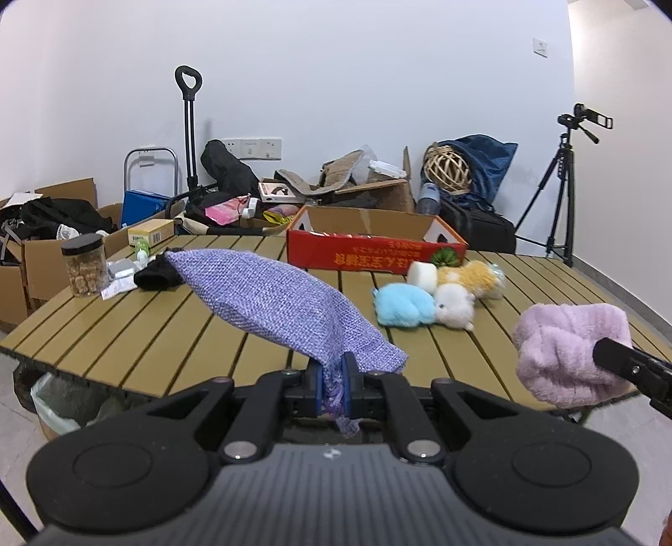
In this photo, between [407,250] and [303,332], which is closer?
[303,332]

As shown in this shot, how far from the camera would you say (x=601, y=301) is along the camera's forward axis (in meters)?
0.513

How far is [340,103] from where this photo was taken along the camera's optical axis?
44.76 inches

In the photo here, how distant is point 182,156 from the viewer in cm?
119.1

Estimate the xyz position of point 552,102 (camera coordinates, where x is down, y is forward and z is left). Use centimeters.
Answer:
(-87.8, 107.0, -108.1)

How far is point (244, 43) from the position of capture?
1.009 meters

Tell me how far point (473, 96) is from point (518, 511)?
4.859 ft

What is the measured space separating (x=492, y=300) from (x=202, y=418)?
53.1 cm

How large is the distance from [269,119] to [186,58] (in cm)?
52.0

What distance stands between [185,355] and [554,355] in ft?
1.184

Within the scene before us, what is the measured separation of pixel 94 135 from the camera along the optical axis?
1.101 m

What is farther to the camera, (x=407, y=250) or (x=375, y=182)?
(x=375, y=182)

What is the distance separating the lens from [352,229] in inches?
30.58

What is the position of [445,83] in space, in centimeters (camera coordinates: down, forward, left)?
(-84.3, 108.6, -47.9)

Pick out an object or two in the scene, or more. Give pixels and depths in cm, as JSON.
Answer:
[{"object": "lilac plush", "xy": [566, 347], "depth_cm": 15.4}, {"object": "black cloth", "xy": [156, 273], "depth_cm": 45.3}, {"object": "blue toy", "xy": [403, 308], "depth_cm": 40.1}, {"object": "table", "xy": [160, 332], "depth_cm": 37.2}, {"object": "purple cloth", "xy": [269, 302], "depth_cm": 14.0}, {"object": "red box", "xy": [374, 254], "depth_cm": 56.1}]

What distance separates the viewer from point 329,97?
112.5 centimetres

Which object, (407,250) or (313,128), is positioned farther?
(313,128)

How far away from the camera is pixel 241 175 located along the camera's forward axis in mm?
1122
